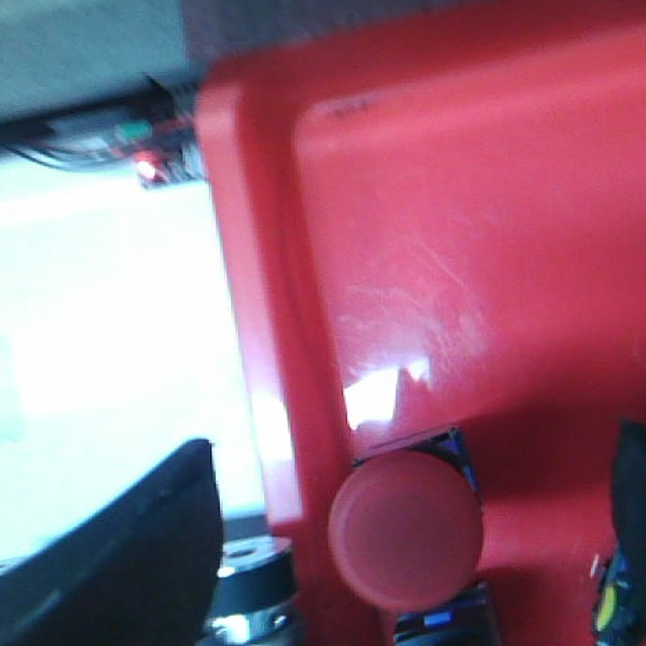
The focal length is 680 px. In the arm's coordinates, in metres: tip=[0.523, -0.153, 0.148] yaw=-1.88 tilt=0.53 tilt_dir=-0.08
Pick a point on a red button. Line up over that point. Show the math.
Red button: pixel (407, 518)
Where the gripper would land: (449, 457)
Offset right in the picture: about -0.010 m
Offset up in the picture: about -0.014 m
Picture right, in the arm's axes = (cos(yaw), sin(yaw)) = (cos(-1.88), sin(-1.88)) = (-0.304, -0.953)
Picture up, in the arm's axes = (-sin(yaw), cos(yaw)) = (0.953, -0.304)
Move = offset right * picture right + offset up * picture up = -0.010 * (-0.304, -0.953) + (-0.014) * (0.953, -0.304) = (-0.010, 0.014) m
Goal = tip + move = (0.523, -0.153) + (-0.010, 0.014) = (0.513, -0.139) m
Length of the move = sqrt((-0.010)^2 + 0.014^2) = 0.017 m
Lined up already (within 0.02 m)? 0.017 < 0.02, so yes
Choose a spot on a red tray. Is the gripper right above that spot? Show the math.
Red tray: pixel (533, 217)
Where the gripper would land: (449, 457)
Offset right in the picture: about 0.027 m
Offset up in the picture: about 0.079 m
Picture right, in the arm's axes = (cos(yaw), sin(yaw)) = (cos(-1.88), sin(-1.88)) = (-0.304, -0.953)
Picture up, in the arm's axes = (-sin(yaw), cos(yaw)) = (0.953, -0.304)
Move = offset right * picture right + offset up * picture up = 0.027 * (-0.304, -0.953) + 0.079 * (0.953, -0.304) = (0.067, -0.050) m
Goal = tip + move = (0.523, -0.153) + (0.067, -0.050) = (0.590, -0.203) m
Length of the move = sqrt(0.067^2 + (-0.050)^2) = 0.084 m
Lined up (within 0.02 m)? 0.084 >= 0.02, so no
